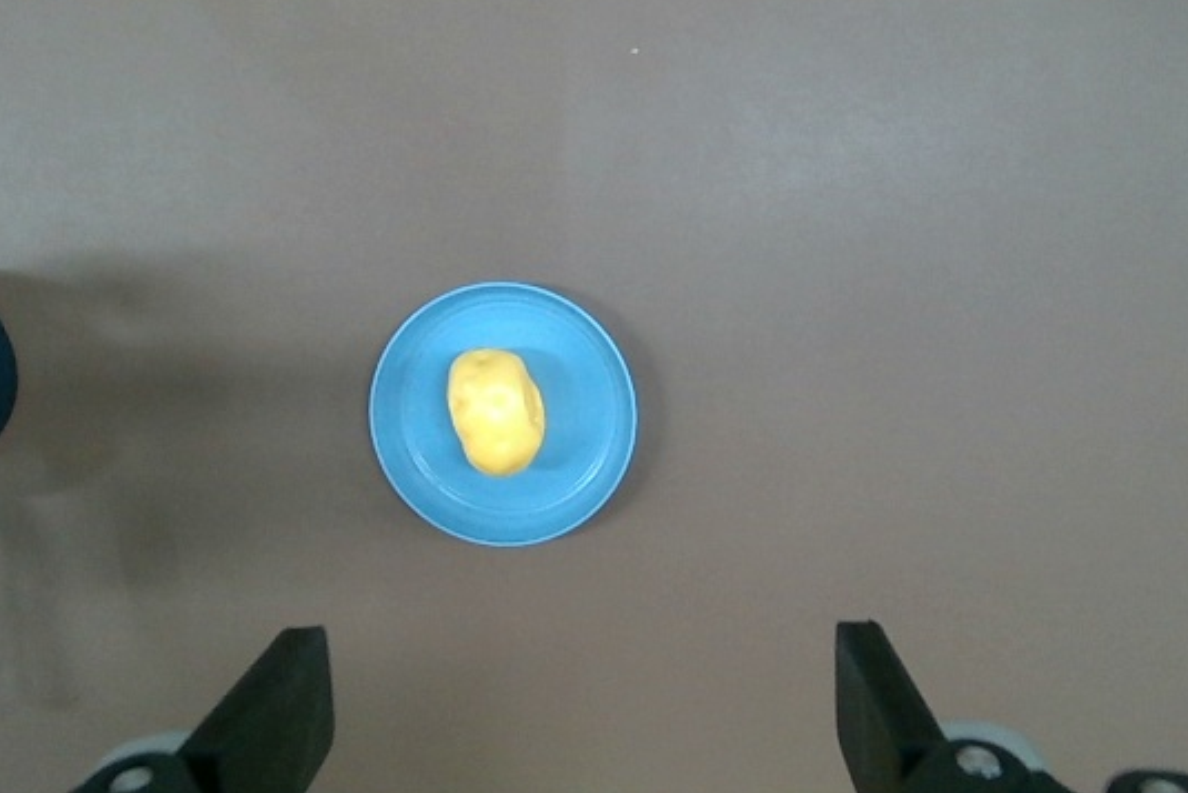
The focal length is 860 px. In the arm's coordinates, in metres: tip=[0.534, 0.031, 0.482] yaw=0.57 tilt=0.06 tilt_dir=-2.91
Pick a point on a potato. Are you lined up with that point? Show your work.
Potato: at (496, 414)
Going straight down, the gripper lands at: (655, 342)
Gap right in the image ≈ -0.109 m
Gap up in the image ≈ -0.042 m
Image right, in the arm's axes = (cos(yaw), sin(yaw)) = (cos(0.57), sin(0.57)) = (0.842, 0.540)
Image up, in the arm's axes = (-sin(yaw), cos(yaw)) = (-0.540, 0.842)
Move = gap right * image right + gap up * image up = -0.109 * (0.842, 0.540) + (-0.042) * (-0.540, 0.842) = (-0.069, -0.094) m
Goal = tip + move = (0.534, 0.031) + (-0.069, -0.094) = (0.465, -0.063) m
Distance to move = sqrt((-0.069)^2 + (-0.094)^2) = 0.117 m
Lined up (within 0.02 m)? 0.117 >= 0.02, so no
